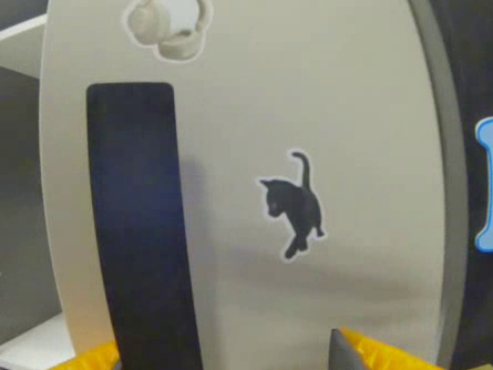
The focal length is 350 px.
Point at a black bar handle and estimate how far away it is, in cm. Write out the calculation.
Pixel: (136, 250)
Edge pixels: (98, 256), (186, 246)
Size in pixels = √((186 − 98)² + (256 − 246)²) = 89 px
Physical size ≈ 3.1 cm
Distance = focal length × physical size / size in pixels = 350 × 3.1 / 89 = 12.2 cm
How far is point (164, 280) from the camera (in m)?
0.118
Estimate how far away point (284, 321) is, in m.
0.155
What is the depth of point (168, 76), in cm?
14.1
